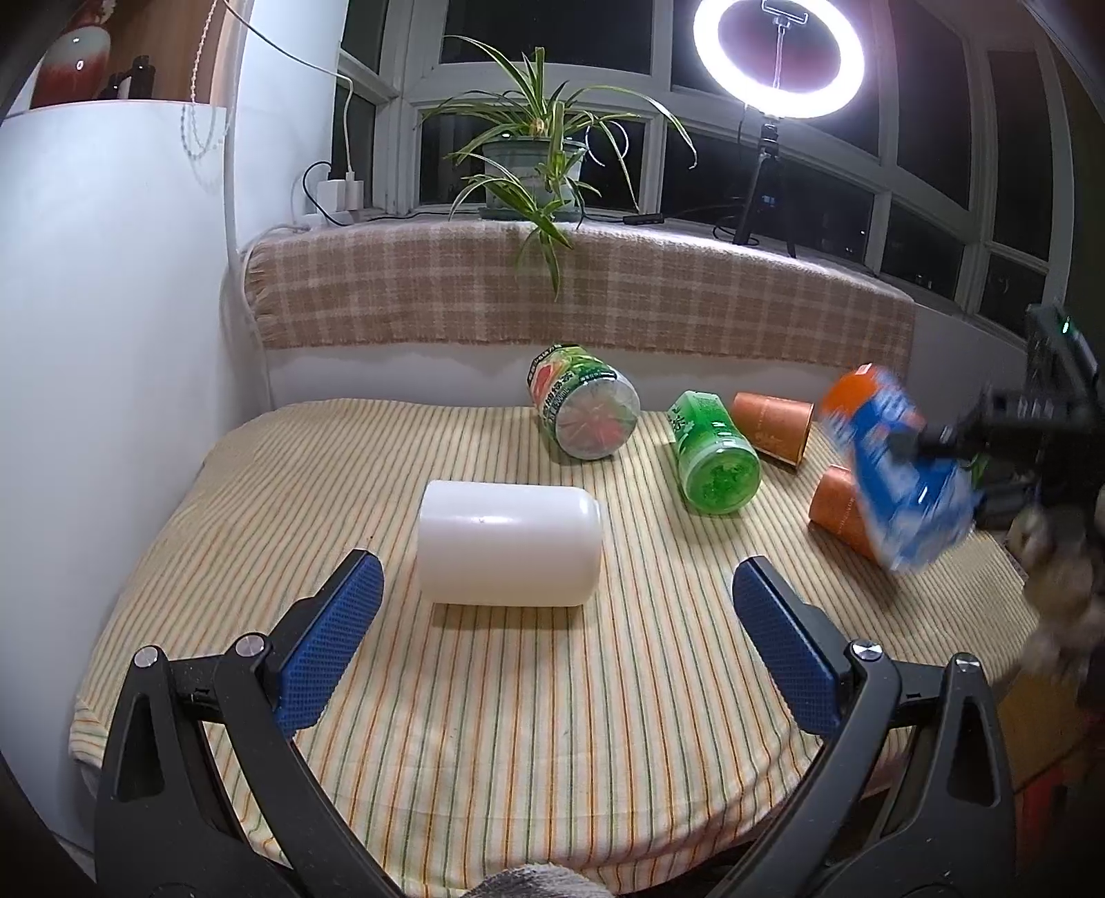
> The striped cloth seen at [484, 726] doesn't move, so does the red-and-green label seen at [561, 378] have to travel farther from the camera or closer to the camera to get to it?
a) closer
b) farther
a
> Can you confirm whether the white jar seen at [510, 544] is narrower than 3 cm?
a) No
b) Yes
a
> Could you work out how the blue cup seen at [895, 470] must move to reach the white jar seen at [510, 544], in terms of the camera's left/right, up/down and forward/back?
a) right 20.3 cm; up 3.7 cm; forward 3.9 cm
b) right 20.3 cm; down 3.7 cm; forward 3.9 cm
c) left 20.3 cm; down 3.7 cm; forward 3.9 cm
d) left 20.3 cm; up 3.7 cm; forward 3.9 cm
c
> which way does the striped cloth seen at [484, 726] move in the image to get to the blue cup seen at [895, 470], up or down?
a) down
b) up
b
